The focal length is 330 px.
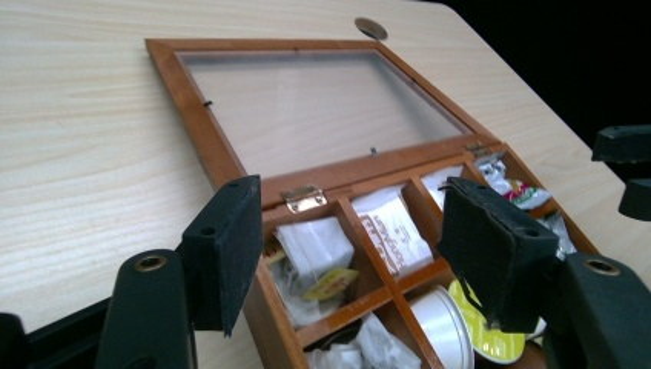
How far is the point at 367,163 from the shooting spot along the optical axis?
0.232 metres

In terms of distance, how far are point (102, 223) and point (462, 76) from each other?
0.462 metres

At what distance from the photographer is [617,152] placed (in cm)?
22.2

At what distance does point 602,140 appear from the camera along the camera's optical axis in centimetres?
22.0

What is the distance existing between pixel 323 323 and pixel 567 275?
4.50 inches

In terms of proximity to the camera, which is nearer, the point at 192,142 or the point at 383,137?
the point at 192,142

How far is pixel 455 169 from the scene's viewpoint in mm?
263

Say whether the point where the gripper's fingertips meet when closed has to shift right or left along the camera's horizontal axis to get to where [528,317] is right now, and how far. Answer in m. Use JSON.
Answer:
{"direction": "right", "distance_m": 0.036}

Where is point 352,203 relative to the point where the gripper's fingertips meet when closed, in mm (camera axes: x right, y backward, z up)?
(7, -98, -5)

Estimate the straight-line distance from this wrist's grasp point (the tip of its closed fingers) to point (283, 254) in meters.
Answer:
0.082

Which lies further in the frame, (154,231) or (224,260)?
(154,231)

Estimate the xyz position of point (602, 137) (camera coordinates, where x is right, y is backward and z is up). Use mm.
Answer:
(184, -220, 31)

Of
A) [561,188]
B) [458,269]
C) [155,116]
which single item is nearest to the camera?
[458,269]

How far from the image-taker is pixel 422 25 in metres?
0.520

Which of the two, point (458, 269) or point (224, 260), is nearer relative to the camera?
point (224, 260)

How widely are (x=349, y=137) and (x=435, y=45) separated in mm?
282

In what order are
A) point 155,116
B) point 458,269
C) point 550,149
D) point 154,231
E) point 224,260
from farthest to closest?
point 550,149, point 155,116, point 154,231, point 458,269, point 224,260

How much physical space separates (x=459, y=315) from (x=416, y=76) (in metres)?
0.261

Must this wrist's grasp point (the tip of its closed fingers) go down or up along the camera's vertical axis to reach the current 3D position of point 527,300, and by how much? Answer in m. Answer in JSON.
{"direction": "down", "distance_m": 0.018}

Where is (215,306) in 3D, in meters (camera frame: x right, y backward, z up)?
(-0.024, -0.073, -0.027)

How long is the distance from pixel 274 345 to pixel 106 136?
7.03 inches

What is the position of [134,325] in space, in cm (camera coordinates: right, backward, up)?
(-3.0, -5.2, -2.2)

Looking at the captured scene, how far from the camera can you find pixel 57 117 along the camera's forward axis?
220mm

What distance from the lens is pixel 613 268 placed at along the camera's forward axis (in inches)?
2.47

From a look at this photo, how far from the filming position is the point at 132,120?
240 mm

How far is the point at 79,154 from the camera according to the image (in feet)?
0.695

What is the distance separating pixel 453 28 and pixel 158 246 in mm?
564
